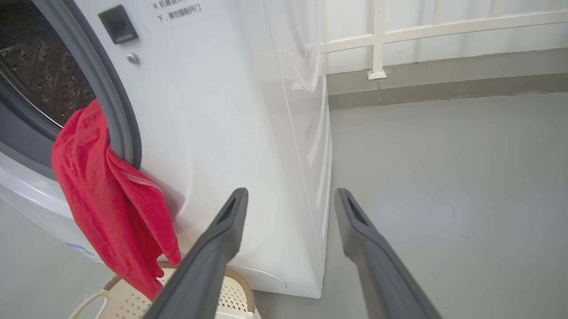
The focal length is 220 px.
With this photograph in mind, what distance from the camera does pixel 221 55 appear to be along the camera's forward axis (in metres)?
0.130

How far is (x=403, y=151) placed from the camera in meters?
0.689

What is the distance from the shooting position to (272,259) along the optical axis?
318 millimetres

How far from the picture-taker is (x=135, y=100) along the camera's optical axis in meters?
0.189

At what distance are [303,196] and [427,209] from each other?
0.418m

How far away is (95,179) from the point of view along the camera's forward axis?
0.250m

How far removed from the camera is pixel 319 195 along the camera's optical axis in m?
0.400

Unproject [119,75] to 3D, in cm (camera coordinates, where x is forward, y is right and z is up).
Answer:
(17.7, -14.1, 8.8)

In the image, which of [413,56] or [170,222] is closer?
[170,222]

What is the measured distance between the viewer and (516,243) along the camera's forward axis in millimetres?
416

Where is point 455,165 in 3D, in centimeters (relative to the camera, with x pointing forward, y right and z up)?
(60.1, 48.2, 4.0)

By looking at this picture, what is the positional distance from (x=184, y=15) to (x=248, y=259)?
0.308 m

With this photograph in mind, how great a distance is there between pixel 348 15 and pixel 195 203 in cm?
104.6

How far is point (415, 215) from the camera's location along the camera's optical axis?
0.516 metres

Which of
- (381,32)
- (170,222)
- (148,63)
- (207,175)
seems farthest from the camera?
(381,32)

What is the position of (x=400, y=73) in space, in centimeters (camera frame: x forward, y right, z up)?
(96.8, 52.6, 48.4)

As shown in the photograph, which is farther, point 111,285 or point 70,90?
point 70,90

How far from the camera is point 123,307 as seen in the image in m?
0.398

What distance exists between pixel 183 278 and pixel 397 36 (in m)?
1.144

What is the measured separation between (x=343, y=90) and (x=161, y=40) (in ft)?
3.081

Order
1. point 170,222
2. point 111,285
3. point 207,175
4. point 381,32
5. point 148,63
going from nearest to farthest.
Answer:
point 148,63, point 207,175, point 170,222, point 111,285, point 381,32

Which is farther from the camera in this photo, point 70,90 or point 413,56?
point 413,56

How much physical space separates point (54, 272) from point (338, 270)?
0.866 metres
